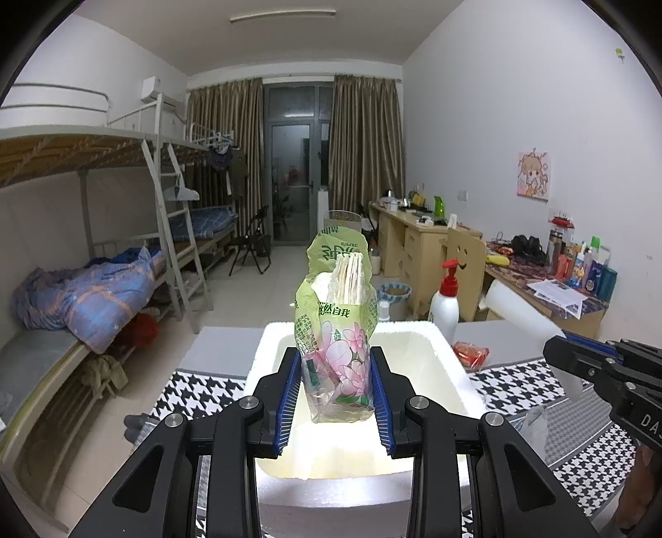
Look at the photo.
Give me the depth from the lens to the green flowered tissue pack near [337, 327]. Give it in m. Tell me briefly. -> Its depth is about 0.10 meters.
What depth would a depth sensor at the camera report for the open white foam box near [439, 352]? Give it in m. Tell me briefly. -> Around 0.21 meters.
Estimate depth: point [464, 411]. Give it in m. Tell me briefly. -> That's 0.15 meters.
